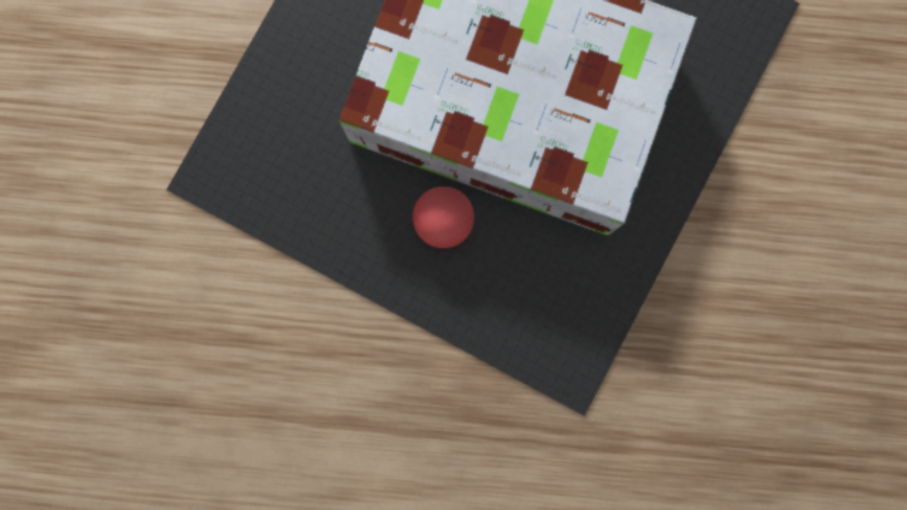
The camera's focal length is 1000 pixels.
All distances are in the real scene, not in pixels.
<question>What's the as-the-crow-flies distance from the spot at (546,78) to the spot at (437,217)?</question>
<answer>4.6 inches.</answer>
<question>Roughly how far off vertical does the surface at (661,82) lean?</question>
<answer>90 degrees.</answer>
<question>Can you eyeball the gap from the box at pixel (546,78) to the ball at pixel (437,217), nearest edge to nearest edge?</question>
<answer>0.4 inches.</answer>
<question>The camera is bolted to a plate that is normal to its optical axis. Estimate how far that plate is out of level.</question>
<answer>5 degrees.</answer>
